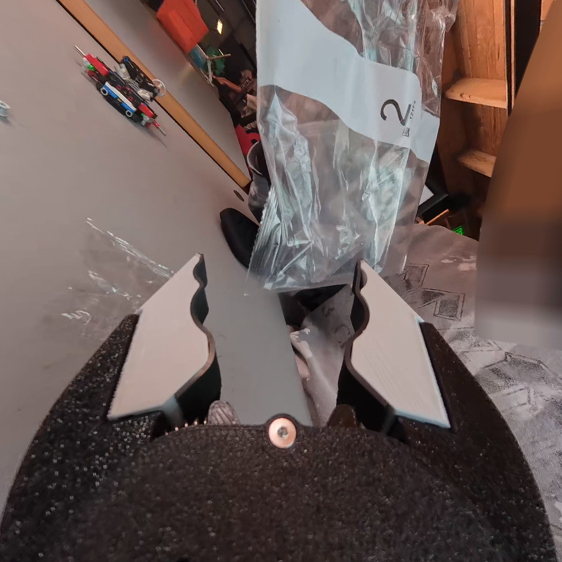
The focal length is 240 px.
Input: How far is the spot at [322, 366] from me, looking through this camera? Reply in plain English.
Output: Around 30.7cm.
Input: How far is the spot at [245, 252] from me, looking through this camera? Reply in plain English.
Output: It's about 35.4cm away.
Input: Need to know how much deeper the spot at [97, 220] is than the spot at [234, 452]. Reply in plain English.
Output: Looks like 14.3cm.
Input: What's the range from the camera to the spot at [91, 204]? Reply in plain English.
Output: Maybe 19.6cm.
